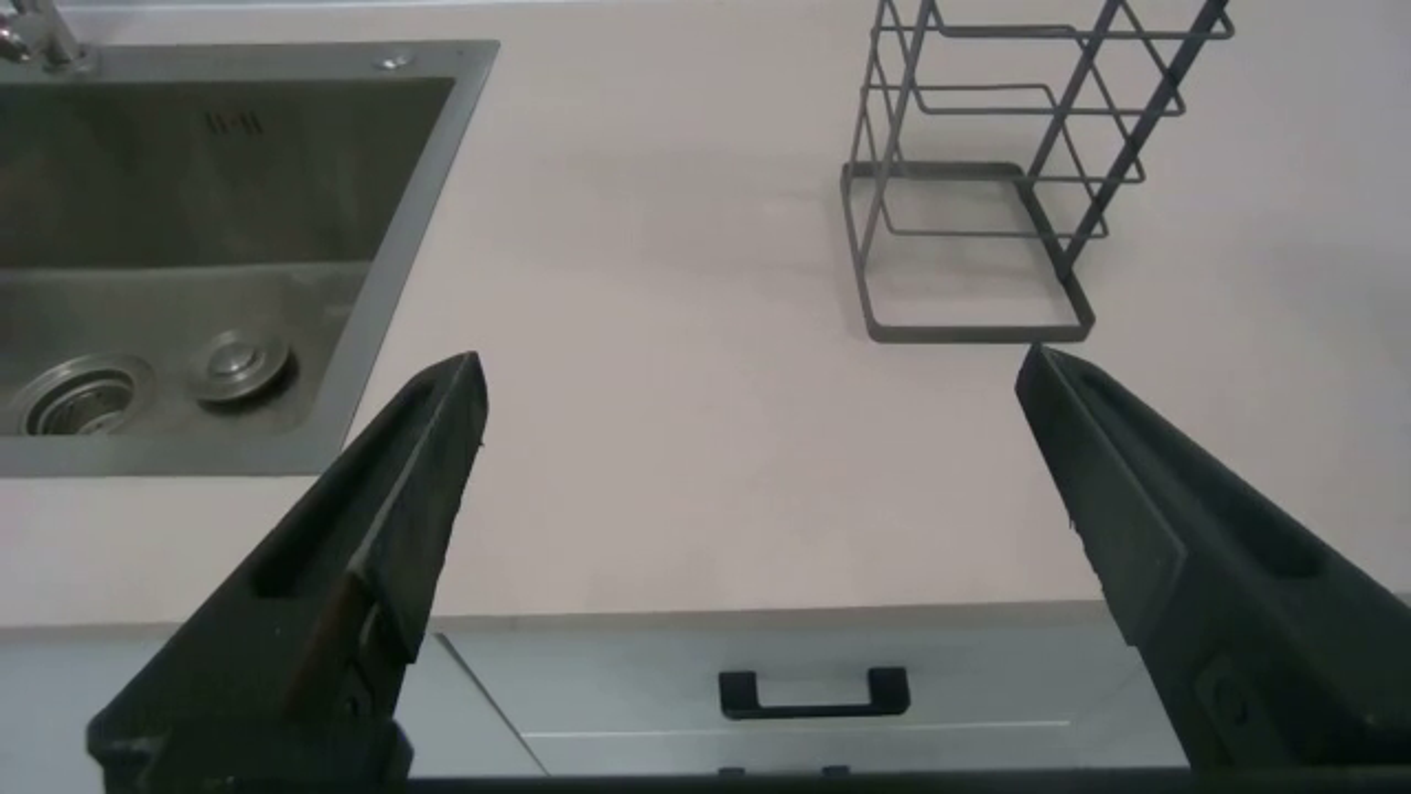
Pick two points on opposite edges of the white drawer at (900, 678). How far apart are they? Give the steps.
Physical size ≈ 37.6 cm
Edges: (482, 682), (1128, 677)
Size in the image = sqrt((1128 - 482)^2 + (682 - 677)^2) = 646 px
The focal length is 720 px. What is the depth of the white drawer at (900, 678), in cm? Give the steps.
Distance = focal length * physical size / size in the image = 720 * 37.6 / 646 = 41.9 cm
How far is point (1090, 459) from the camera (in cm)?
10.4
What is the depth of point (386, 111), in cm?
59.4
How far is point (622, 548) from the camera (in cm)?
31.5
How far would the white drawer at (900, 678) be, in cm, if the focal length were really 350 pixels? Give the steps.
Distance = focal length * physical size / size in the image = 350 * 37.6 / 646 = 20.4 cm
